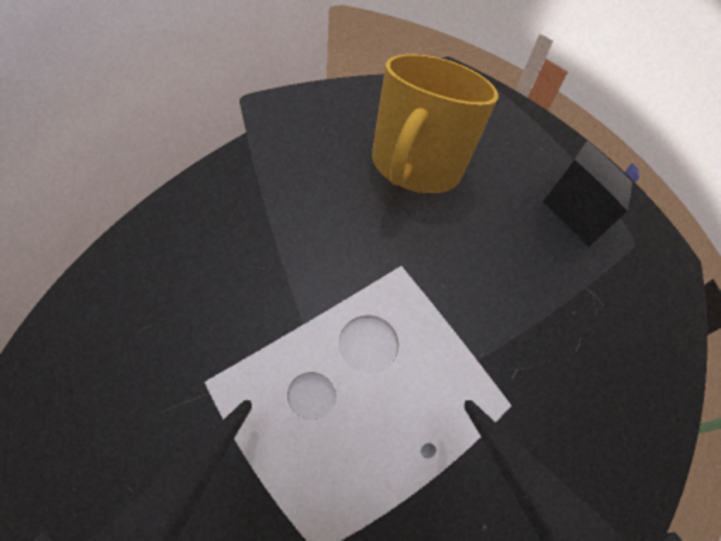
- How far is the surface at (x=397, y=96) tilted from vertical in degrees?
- 0°
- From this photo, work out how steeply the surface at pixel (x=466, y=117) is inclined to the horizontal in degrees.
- 90°
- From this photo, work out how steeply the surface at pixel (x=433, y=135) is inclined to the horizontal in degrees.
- 90°
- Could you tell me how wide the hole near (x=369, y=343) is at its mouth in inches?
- 1.3 in
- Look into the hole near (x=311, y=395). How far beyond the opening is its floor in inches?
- 0.3 in
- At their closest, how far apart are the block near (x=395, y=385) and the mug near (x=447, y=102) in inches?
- 2.5 in
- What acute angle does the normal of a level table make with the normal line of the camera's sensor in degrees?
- 29°
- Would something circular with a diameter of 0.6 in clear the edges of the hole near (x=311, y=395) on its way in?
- yes
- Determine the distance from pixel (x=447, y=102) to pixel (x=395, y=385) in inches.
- 7.0 in
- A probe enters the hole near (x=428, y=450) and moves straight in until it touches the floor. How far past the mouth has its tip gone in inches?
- 0.4 in
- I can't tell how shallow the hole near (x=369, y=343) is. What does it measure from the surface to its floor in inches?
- 0.2 in
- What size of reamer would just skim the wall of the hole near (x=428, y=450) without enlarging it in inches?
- 0.3 in
